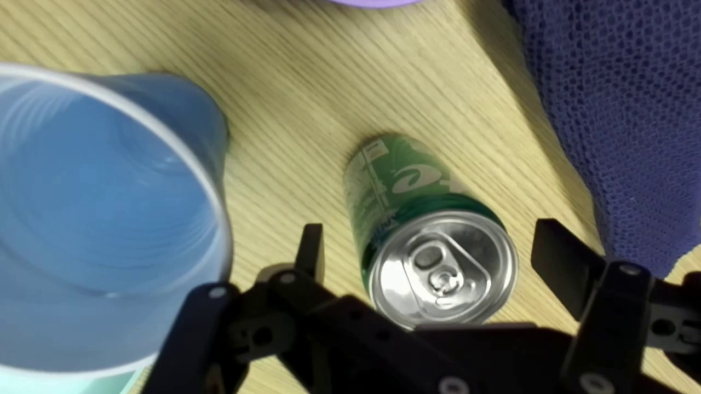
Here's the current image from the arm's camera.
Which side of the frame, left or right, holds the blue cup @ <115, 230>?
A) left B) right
A
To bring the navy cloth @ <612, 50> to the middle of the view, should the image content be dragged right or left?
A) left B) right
A
